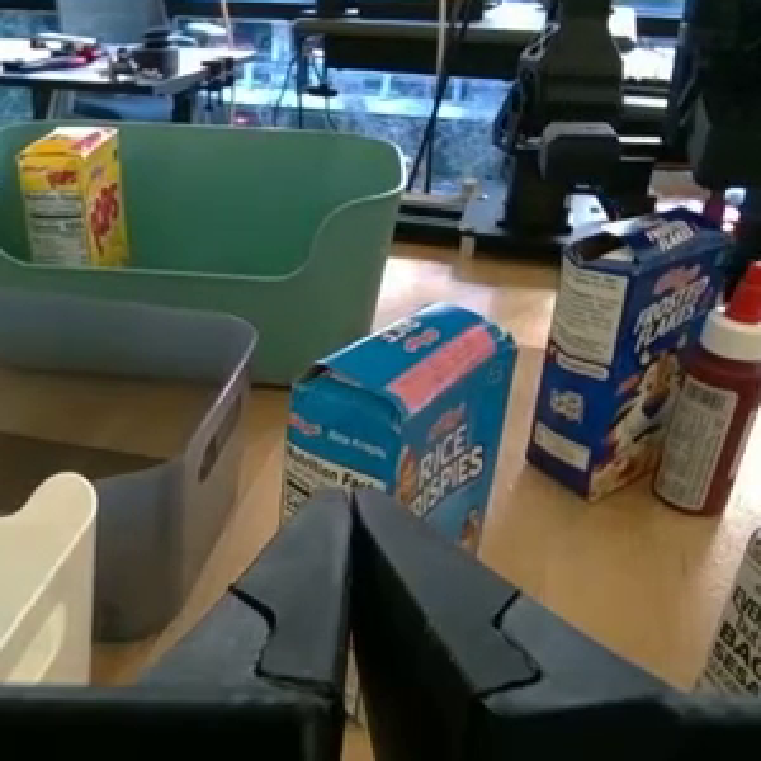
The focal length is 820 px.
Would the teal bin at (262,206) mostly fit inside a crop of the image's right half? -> No.
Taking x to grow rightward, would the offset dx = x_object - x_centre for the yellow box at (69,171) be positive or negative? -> Negative.
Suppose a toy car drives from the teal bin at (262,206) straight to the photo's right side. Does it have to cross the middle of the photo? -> Yes.
